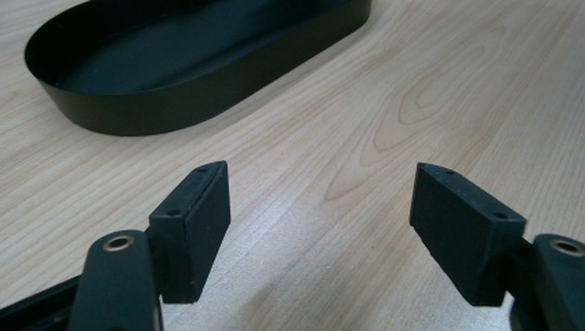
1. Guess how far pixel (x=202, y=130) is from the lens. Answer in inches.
About 7.2 in
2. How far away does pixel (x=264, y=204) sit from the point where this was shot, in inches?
About 5.8 in
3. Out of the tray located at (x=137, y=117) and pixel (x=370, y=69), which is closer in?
The tray located at (x=137, y=117)
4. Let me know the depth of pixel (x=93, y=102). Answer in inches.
About 6.4 in
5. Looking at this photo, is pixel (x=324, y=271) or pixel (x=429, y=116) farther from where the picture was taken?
Pixel (x=429, y=116)
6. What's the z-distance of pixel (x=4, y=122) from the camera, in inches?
About 7.5 in
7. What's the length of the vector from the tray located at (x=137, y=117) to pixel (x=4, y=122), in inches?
About 3.8 in
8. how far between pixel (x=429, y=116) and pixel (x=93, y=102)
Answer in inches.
About 7.8 in
